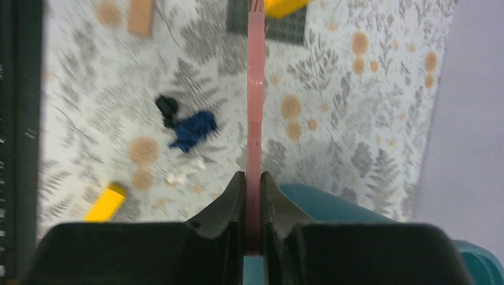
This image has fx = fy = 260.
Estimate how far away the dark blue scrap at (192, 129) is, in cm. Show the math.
Real size ~ 7.8 cm
Edges: (170, 146), (213, 114)
Apparent size = sqrt((213 - 170)**2 + (146 - 114)**2) = 54 px
Depth = focal length * real size / apparent size = 260 * 7.8 / 54 = 37.6 cm
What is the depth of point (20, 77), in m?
0.293
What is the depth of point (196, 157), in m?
0.384
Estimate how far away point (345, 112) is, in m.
0.478
